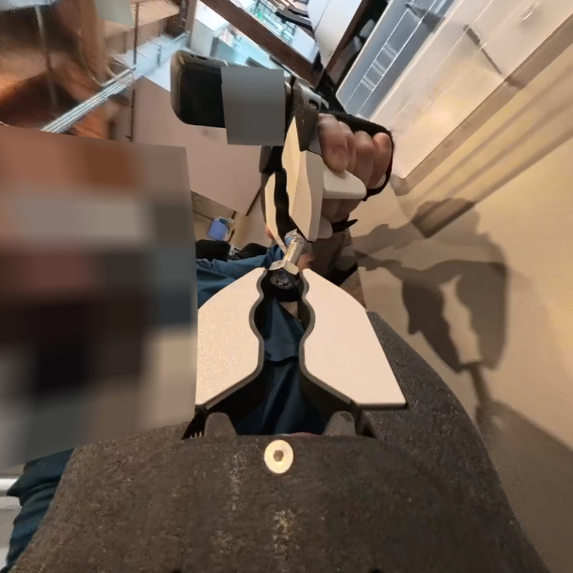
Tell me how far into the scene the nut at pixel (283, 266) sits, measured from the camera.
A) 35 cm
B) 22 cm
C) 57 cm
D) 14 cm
D) 14 cm
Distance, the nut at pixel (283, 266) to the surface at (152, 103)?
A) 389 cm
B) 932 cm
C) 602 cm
C) 602 cm
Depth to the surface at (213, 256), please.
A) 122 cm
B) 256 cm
A) 122 cm
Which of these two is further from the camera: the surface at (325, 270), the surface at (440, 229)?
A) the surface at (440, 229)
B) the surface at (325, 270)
B) the surface at (325, 270)
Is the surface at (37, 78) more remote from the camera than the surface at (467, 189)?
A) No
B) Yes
B) Yes
